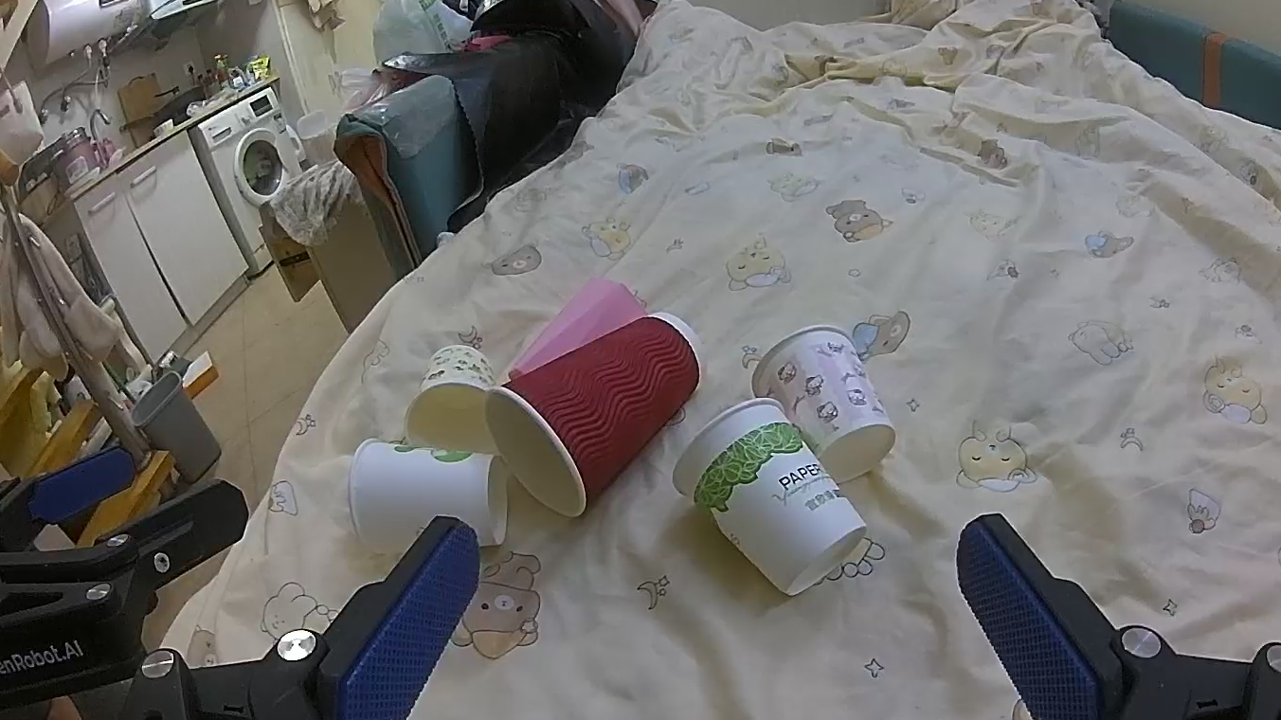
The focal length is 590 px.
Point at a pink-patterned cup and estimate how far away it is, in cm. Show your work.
Pixel: (826, 394)
Opposite edges: (779, 342), (886, 455)
Span in pixels = √((886 − 779)² + (455 − 342)²) = 156 px
Actual span ≈ 8.9 cm
Depth = focal length × actual span ÷ span in pixels = 590 × 8.9 ÷ 156 = 33.7 cm
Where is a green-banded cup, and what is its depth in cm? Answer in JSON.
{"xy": [773, 495], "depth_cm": 25.9}
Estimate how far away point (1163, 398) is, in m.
0.308
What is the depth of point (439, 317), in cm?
43.8
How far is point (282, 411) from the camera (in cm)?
125.9
